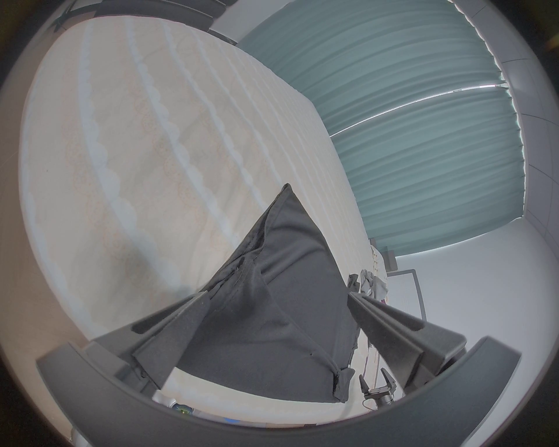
Question: i need the depth for the spot at pixel (237,220)
Answer: Somewhere near 0.18 metres.

Question: i need the depth for the spot at pixel (395,280)
Answer: Somewhere near 1.43 metres.

Question: i need the depth for the spot at pixel (357,150)
Answer: Somewhere near 1.35 metres.

Question: i need the depth for the spot at pixel (316,94)
Answer: Somewhere near 1.23 metres.

